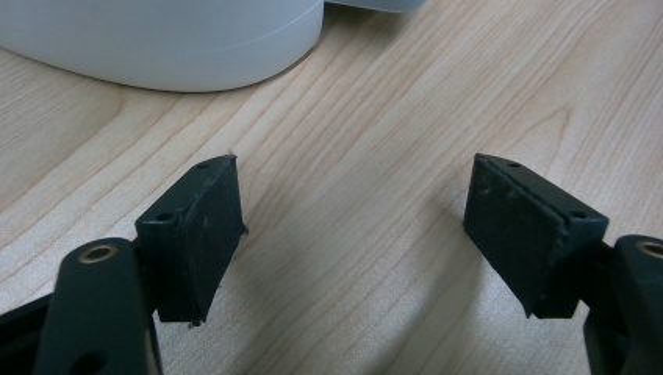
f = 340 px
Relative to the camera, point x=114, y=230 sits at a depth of 0.11 metres.
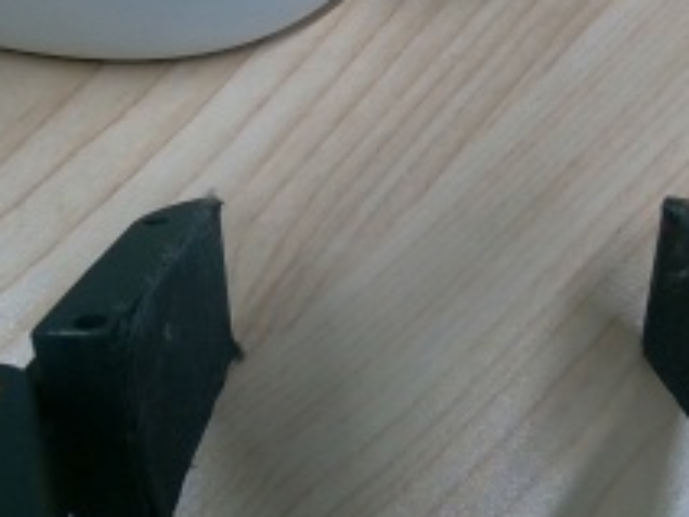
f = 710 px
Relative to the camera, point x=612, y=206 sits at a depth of 0.12 metres.
